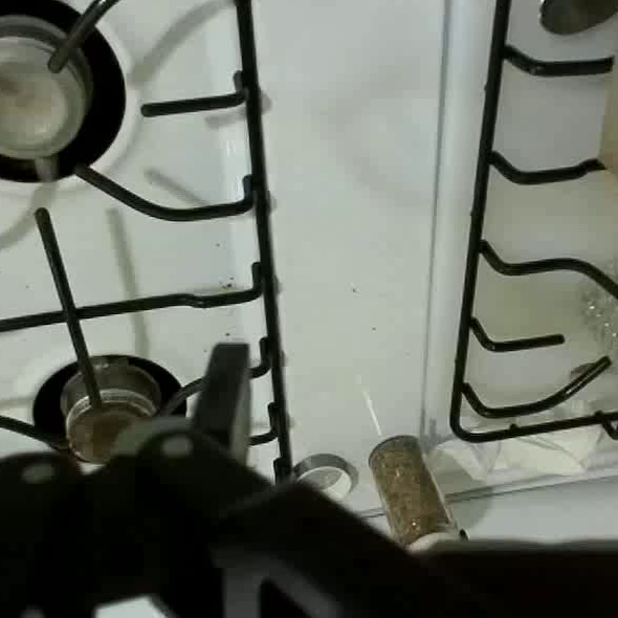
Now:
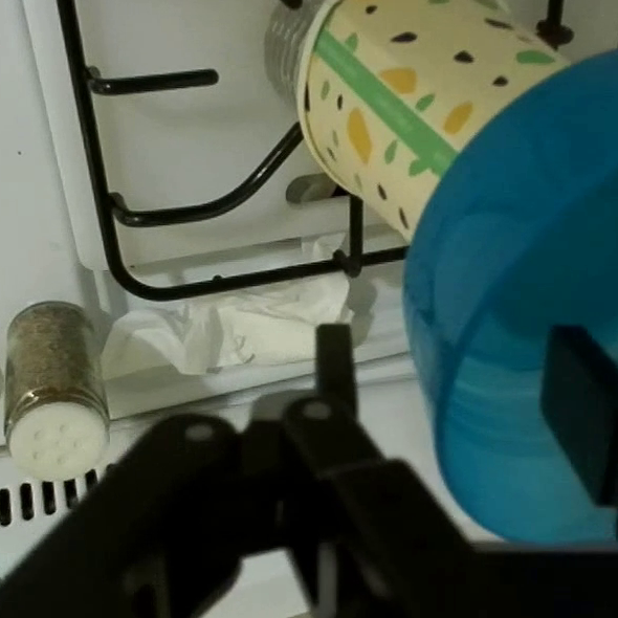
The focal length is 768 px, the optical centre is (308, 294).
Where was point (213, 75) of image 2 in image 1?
[561, 338]
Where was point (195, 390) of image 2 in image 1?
[477, 483]
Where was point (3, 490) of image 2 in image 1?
hidden
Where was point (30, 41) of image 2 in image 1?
[432, 295]
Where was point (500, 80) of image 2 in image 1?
out of view
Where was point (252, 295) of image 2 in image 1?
[531, 432]
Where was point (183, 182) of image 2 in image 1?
[504, 369]
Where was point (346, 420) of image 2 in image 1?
on the gripper
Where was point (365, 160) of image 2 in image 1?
out of view
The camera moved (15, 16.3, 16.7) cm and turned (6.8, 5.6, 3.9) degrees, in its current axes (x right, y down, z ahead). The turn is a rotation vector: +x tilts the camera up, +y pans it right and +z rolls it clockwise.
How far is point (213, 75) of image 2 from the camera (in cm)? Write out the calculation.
Same point in image 1: (561, 338)
Lens distortion: small
Corrected for the turn = (561, 338) rotated by (-6.8, -5.6, -3.9) degrees = (488, 413)
Shift in y = 413 - 75 = 338 px
Pixels from centre = 413 - 294 = 119 px
Depth = (focal length × move down - pixels from centre × move ahead) / shift = (768 × 16.3 - 119 × 16.7) / 338 = (12518.4 - 1987.3) / 338 = 10531.1 / 338 = 31.2 cm
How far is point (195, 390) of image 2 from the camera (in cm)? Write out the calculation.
Same point in image 1: (477, 483)
Lens distortion: small
Corrected for the turn = (477, 483) rotated by (-6.8, -5.6, -3.9) degrees = (420, 569)
Shift in x = 420 - 195 = 225 px
Pixels from centre = 420 - 308 = 112 px
Depth = (focal length × move right - pixels from centre × move ahead) / shift = (768 × 15 - 112 × 16.7) / 225 = (11520 - 1870.4) / 225 = 9649.6 / 225 = 42.9 cm
